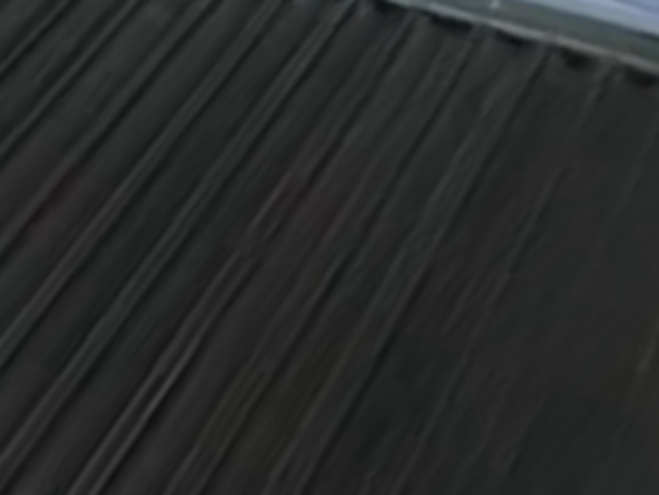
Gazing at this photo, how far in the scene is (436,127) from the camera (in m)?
1.18

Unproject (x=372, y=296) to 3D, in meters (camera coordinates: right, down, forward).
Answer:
(0.024, 0.027, 1.035)

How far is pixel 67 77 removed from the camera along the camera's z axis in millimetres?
1161

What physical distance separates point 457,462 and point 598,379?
9.6cm

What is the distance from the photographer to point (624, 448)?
0.94 metres

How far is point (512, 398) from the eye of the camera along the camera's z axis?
958 mm

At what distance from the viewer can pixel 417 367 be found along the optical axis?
0.98 metres

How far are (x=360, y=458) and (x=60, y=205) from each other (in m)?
0.26

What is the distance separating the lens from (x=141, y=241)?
1068mm

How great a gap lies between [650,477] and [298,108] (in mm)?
368

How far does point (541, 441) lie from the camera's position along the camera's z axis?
93.5 cm

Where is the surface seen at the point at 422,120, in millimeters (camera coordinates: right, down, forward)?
(59, -81, 1179)

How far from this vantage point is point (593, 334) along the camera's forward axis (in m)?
0.99

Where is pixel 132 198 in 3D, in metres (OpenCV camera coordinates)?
(-0.118, -0.029, 1.098)

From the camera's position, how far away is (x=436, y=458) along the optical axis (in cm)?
92.8

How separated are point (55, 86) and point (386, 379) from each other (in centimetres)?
31.9
